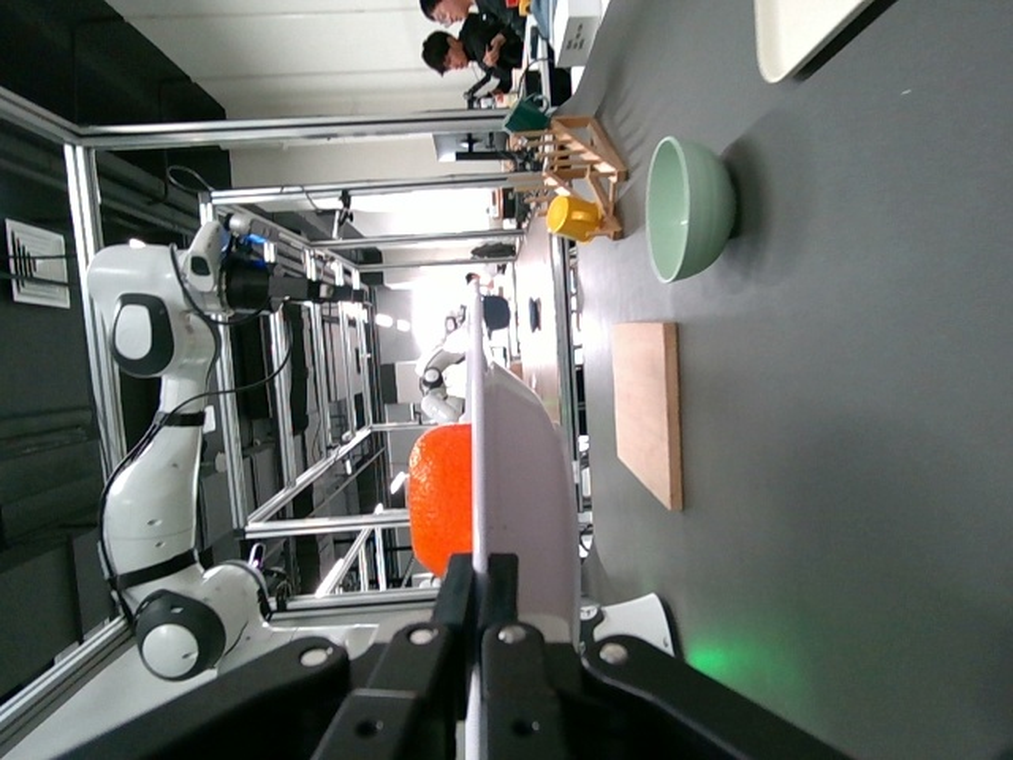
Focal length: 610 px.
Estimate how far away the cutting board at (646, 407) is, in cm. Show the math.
True size ≈ 23.7 cm
Edge pixels: (644, 324), (650, 492)
Apparent size = sqrt((650 - 644)^2 + (492 - 324)^2) = 168 px
Depth = focal length * true size / apparent size = 610 * 23.7 / 168 = 86.1 cm
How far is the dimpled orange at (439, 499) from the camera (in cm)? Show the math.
True size ≈ 5.6 cm
Edge pixels: (439, 426), (439, 575)
Apparent size = 575 - 426 = 149 px
Depth = focal length * true size / apparent size = 610 * 5.6 / 149 = 22.9 cm
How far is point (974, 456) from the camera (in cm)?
29.1
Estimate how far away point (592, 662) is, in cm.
10.9
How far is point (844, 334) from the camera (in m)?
0.394
